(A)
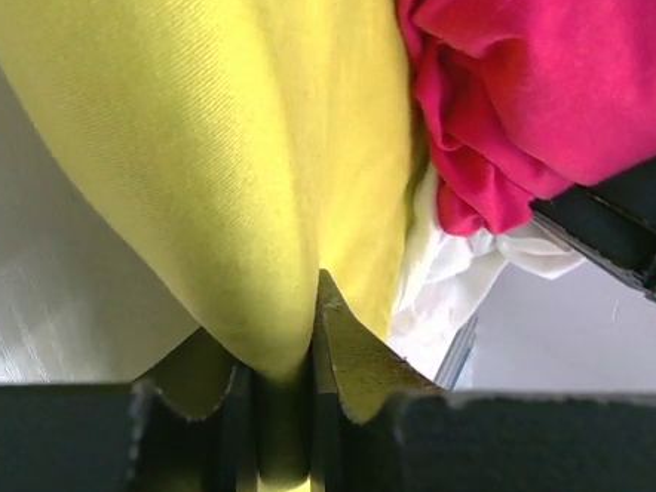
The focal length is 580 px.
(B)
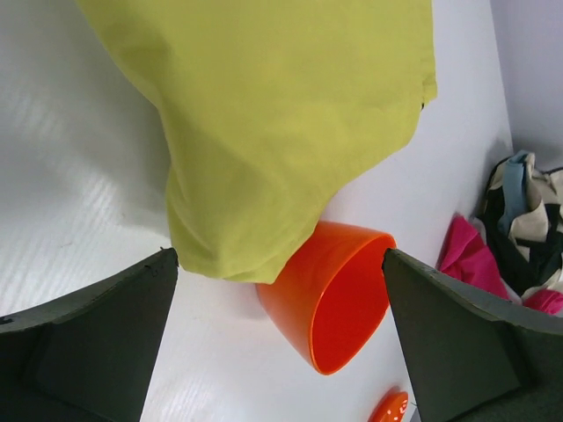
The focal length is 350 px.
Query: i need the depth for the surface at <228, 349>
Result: ~0.289 metres
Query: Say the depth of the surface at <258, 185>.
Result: ~0.170 metres
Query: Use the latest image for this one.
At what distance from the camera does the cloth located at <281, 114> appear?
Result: ~0.180 metres
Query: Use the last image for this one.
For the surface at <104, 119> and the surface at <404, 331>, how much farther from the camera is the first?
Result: ~0.045 metres
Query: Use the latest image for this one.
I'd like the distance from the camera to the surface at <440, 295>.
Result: ~0.095 metres
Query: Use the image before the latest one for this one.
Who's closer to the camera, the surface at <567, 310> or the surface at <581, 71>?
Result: the surface at <581, 71>
